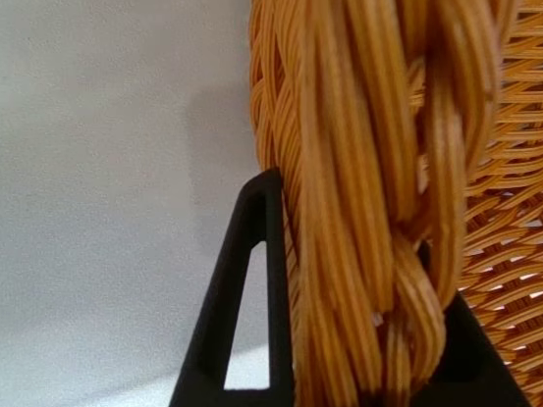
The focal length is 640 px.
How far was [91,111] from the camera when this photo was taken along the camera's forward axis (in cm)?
16.2

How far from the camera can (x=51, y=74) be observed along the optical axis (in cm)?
15.2

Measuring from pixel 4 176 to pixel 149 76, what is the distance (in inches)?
1.76

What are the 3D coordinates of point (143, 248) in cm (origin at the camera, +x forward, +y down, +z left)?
(19.3, 1.4, 3.9)

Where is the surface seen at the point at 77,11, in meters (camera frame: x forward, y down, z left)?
(0.146, -0.044, 0.045)

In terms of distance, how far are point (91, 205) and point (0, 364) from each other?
0.062 metres

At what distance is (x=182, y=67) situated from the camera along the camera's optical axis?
165 mm

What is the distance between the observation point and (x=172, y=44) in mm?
161

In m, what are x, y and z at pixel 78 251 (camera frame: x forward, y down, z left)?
(0.183, 0.014, 0.056)

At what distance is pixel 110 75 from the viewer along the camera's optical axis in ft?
0.520

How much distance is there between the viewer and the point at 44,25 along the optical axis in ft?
0.476

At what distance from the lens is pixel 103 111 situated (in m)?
0.163

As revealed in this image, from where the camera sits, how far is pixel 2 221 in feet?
0.549

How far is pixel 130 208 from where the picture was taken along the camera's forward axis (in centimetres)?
18.2
